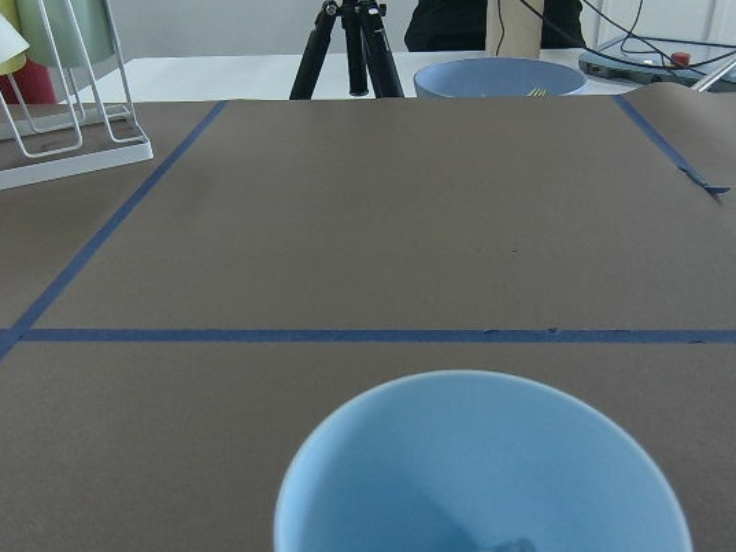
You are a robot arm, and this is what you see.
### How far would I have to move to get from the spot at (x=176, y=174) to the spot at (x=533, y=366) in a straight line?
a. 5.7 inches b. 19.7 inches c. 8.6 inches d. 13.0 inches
d

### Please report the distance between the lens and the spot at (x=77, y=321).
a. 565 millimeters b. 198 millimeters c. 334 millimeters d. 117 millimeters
c

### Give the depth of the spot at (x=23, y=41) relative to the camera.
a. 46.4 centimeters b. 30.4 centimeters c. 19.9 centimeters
a

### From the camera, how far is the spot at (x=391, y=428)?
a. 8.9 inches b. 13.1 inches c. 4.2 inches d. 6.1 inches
d

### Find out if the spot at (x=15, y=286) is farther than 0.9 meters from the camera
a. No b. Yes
a

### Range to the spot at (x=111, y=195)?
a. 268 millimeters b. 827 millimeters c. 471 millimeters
c

